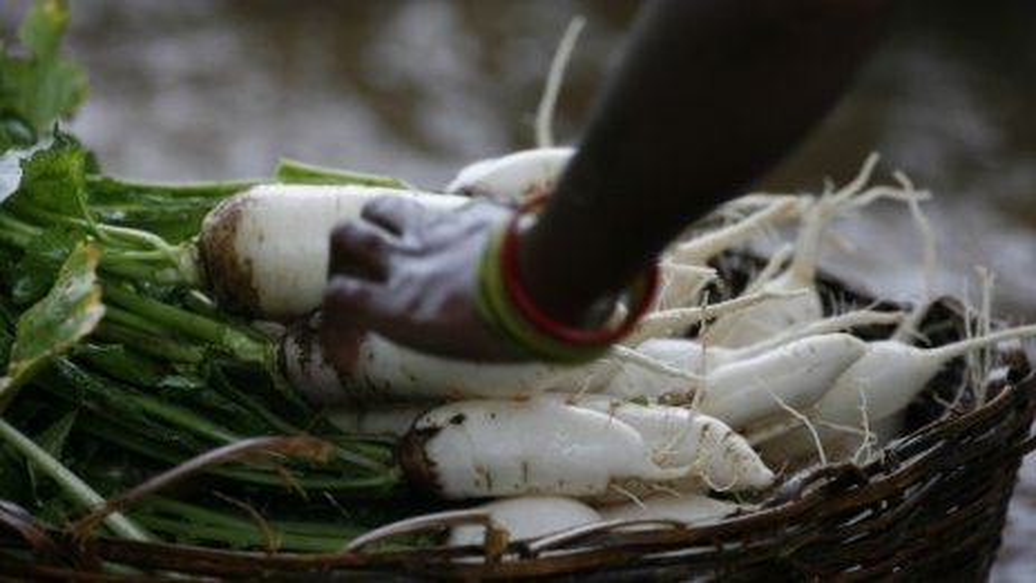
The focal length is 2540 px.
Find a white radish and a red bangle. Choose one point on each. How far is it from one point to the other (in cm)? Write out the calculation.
White radish: pixel (403, 374), depth ≈ 142.8 cm
Red bangle: pixel (557, 327), depth ≈ 109.9 cm
Offset in the image plane ≈ 8.7 cm
Depth offset = 142.8 − 109.9 = 32.9 cm
Straight-line distance = √(offset in the image plane² + depth offset²) = √(8.7² + 32.9²) = 34.0 cm
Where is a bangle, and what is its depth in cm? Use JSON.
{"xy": [530, 318], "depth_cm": 109.9}
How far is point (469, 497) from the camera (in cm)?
143.9
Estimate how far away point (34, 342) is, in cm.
135.4
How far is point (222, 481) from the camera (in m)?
1.44
